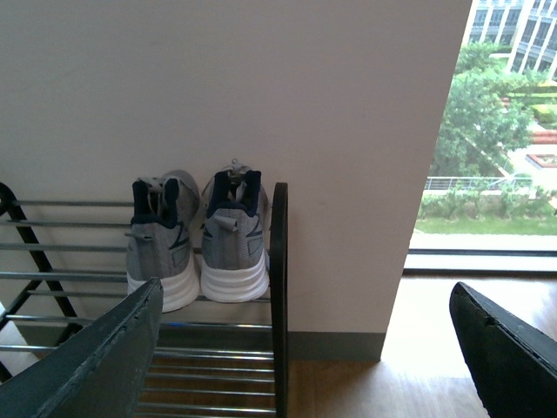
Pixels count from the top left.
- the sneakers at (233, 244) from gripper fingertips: 27 cm
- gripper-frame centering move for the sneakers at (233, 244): 6 cm to the left, then 14 cm down
